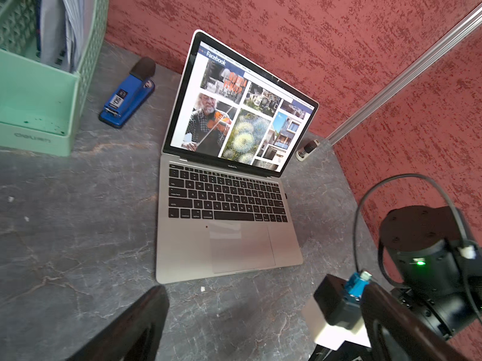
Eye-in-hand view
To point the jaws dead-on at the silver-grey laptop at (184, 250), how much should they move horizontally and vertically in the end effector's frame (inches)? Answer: 5.0 inches left / 6.0 inches down.
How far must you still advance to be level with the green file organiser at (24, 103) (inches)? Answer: 9.2 inches.
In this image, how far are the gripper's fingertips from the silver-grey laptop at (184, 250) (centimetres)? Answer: 26.7 centimetres.
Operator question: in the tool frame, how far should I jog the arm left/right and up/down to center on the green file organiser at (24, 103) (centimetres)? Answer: 33.2 centimetres left / 4.9 centimetres up.
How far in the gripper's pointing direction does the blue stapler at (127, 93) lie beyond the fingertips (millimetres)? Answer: 323 millimetres.
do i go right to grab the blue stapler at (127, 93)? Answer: No.
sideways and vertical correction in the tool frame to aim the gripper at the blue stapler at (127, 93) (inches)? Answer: 9.5 inches left / 2.1 inches up.
